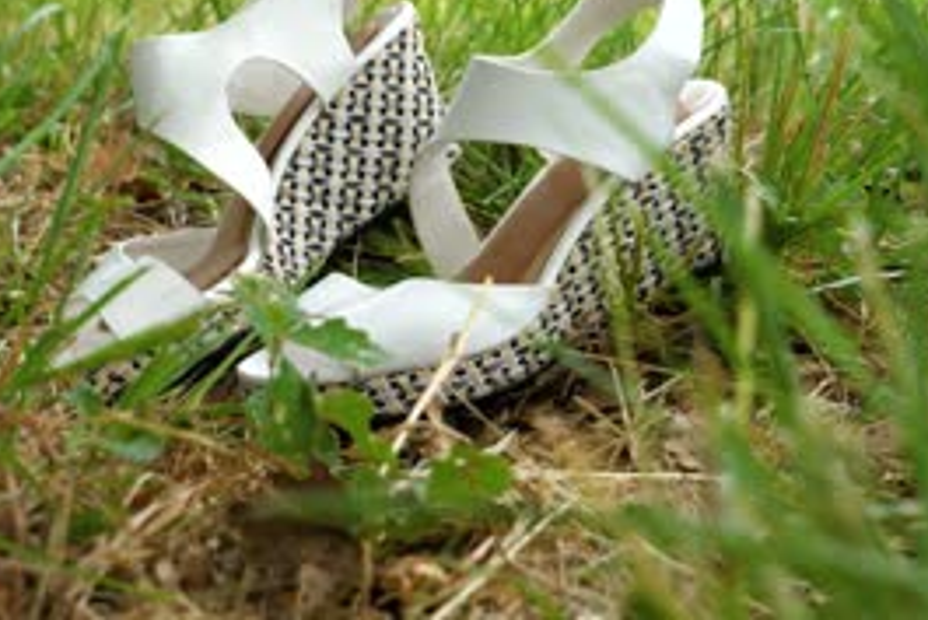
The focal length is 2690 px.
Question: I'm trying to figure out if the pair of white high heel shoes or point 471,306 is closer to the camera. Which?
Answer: point 471,306

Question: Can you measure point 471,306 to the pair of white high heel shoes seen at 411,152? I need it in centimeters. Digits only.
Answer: 18.2

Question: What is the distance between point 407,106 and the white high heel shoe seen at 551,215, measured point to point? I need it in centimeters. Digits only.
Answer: 9.4

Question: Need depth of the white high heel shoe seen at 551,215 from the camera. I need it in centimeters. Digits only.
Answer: 116.2

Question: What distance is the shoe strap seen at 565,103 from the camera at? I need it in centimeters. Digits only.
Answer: 107.3

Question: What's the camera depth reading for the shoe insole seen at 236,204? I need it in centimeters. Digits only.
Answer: 118.1

